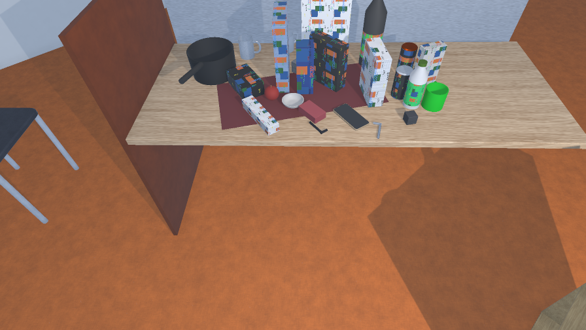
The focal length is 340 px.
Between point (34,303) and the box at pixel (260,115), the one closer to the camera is the box at pixel (260,115).
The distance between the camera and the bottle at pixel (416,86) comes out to 1.26 m.
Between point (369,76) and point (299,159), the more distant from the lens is point (299,159).
